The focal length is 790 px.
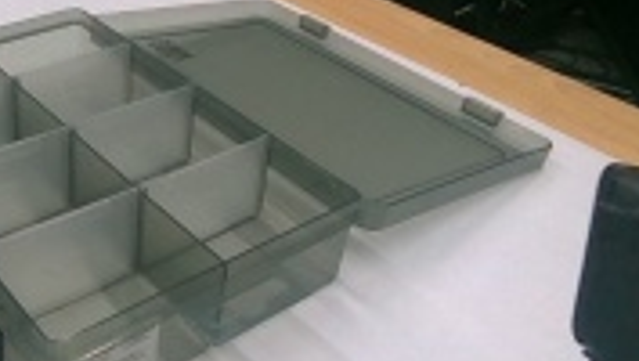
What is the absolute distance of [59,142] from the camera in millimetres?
299

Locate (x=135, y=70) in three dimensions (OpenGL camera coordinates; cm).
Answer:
(-8.9, 5.4, -37.2)

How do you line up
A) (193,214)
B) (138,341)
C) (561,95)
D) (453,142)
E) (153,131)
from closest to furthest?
(138,341), (193,214), (153,131), (453,142), (561,95)

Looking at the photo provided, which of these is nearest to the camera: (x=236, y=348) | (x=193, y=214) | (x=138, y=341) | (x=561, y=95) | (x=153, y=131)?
(x=138, y=341)

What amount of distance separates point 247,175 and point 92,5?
23.4 centimetres

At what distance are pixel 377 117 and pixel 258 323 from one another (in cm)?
15.4

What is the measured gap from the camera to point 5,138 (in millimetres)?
335

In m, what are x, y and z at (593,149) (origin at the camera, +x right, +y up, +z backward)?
(0.132, 0.016, -0.429)

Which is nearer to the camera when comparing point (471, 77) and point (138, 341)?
point (138, 341)

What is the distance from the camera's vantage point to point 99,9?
487 millimetres

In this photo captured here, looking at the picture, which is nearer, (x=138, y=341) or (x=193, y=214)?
(x=138, y=341)

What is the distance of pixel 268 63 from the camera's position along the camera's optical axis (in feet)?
1.436

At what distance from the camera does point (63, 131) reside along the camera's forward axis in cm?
29.8

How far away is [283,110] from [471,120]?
95mm

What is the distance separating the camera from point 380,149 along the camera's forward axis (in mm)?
386

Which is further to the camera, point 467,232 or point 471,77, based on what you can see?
point 471,77

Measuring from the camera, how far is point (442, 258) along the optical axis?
34.3cm

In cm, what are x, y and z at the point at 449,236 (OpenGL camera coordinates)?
(5.2, -2.3, -35.5)

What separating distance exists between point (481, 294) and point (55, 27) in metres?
0.235

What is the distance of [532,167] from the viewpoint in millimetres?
403

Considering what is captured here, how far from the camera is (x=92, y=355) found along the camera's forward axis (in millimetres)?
224

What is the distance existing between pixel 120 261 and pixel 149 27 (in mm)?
218
